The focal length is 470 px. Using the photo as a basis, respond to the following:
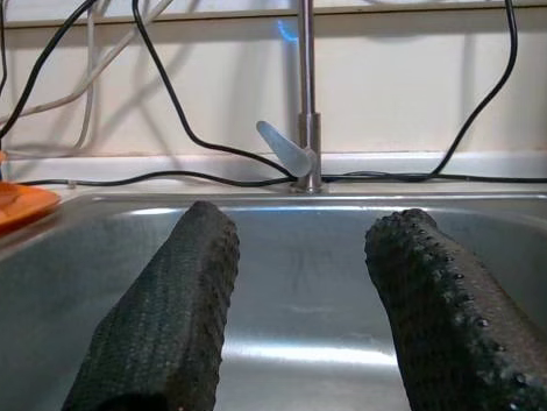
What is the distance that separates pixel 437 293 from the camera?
0.072 meters

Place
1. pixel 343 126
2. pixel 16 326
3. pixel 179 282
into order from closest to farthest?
pixel 179 282 → pixel 16 326 → pixel 343 126

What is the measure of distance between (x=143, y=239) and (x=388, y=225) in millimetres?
414

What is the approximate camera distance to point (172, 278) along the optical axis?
7.0 centimetres

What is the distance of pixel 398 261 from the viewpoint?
3.53 inches

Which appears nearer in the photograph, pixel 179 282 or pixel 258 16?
pixel 179 282

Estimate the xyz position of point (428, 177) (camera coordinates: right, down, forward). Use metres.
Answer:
(0.179, -0.033, 0.533)

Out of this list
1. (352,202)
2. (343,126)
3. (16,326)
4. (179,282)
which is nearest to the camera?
(179,282)

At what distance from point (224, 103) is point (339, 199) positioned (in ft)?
0.628

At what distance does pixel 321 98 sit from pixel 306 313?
0.247 meters

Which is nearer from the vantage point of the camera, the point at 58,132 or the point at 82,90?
the point at 82,90

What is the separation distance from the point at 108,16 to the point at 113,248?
266 mm

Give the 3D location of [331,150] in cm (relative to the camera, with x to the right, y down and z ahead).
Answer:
(7.0, -6.7, 56.1)

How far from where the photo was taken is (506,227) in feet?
1.381

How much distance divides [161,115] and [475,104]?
0.377 meters

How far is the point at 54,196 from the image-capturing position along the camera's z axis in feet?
1.551

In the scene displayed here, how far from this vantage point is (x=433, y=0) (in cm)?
47.7

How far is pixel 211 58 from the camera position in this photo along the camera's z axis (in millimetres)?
547

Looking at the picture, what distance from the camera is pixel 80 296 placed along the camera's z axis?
1.453ft

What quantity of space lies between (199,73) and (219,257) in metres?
0.504

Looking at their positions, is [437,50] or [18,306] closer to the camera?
[18,306]

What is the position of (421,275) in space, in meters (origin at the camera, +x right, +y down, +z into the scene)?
(0.025, 0.012, 0.079)

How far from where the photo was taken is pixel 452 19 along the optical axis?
499mm
